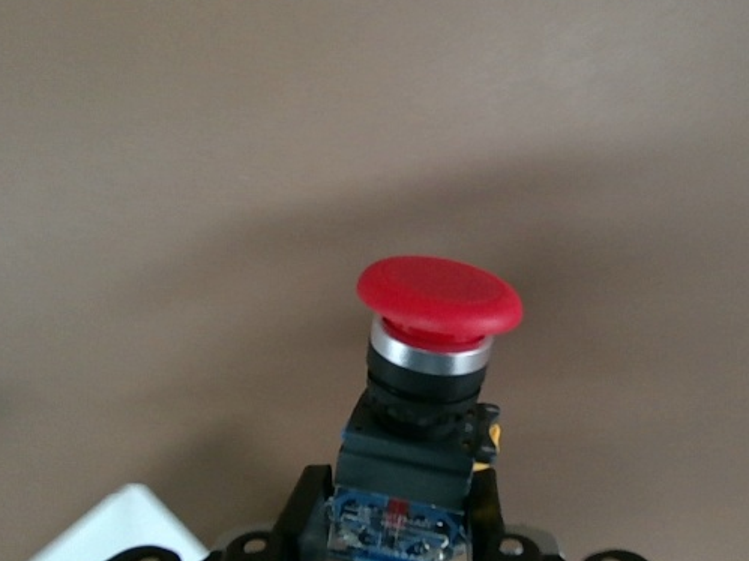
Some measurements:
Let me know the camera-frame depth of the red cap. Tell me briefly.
Somewhere near 0.132 m.
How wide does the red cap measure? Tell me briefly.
0.037 m or so.
